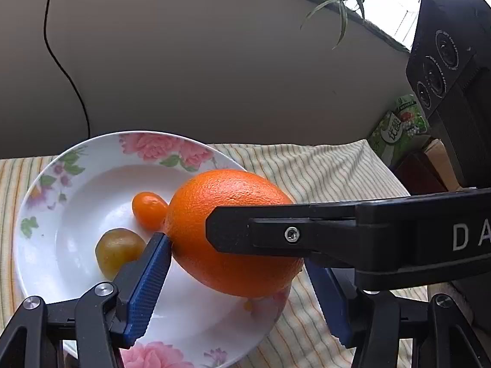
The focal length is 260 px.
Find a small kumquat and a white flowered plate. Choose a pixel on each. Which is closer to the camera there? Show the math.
Small kumquat: pixel (148, 211), depth ≈ 16.5 cm
White flowered plate: pixel (41, 253), depth ≈ 11.4 cm
Compare the depths: 11.4 < 16.5
Closer to the camera: white flowered plate
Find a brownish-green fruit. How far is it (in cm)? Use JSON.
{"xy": [119, 253], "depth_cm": 12.9}
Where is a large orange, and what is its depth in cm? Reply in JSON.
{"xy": [228, 190], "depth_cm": 12.1}
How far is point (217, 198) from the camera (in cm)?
11.8
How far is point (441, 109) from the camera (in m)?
0.103
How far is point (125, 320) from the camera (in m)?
0.066
